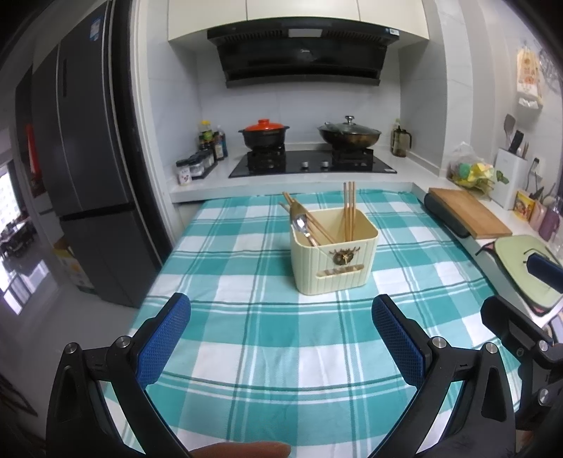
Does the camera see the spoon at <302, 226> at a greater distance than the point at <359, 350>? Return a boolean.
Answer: true
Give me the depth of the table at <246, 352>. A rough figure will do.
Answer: Close to 13in.
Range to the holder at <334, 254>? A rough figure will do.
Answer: Somewhere near 14in.
